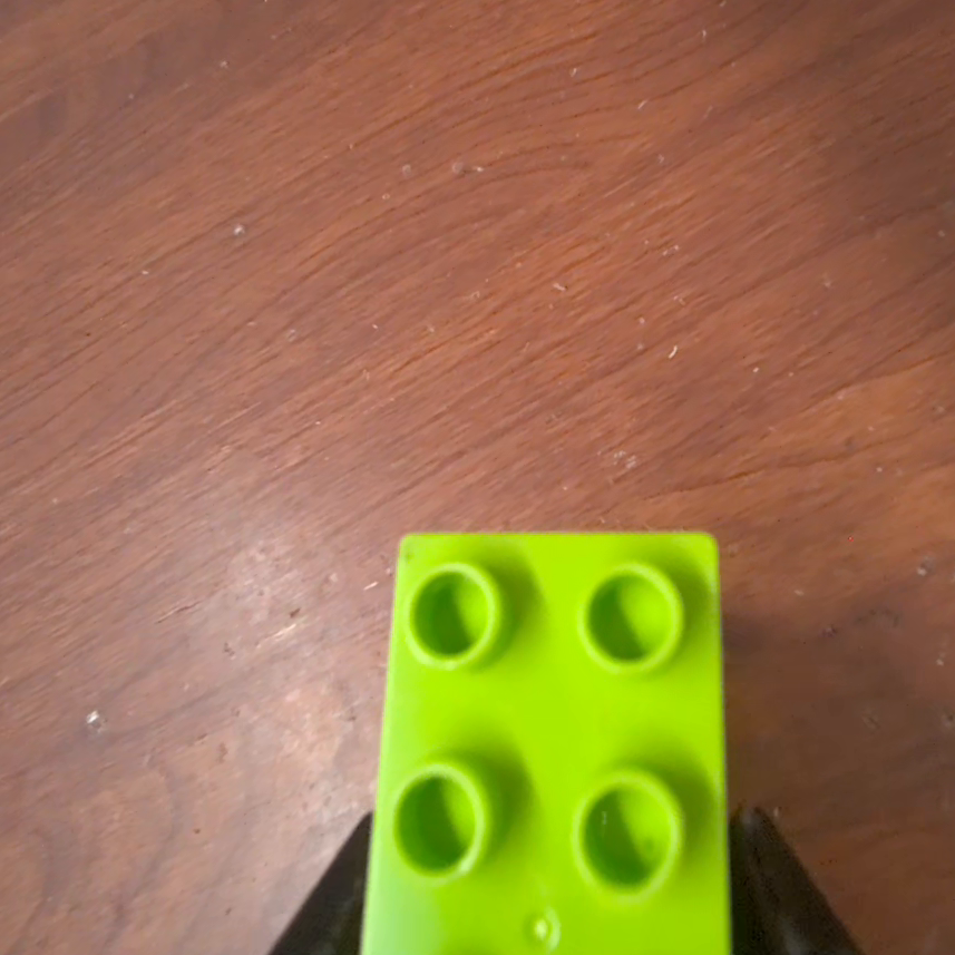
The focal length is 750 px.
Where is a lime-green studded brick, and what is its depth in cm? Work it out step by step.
Location: (548, 875)
Edges: (374, 821), (724, 821)
Size in pixels = 724 - 374 = 350 px
Real size ≈ 3.2 cm
Depth = focal length × real size / size in pixels = 750 × 3.2 / 350 = 6.9 cm
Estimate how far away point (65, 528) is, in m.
0.16
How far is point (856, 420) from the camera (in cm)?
13.2
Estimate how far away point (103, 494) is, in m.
0.16
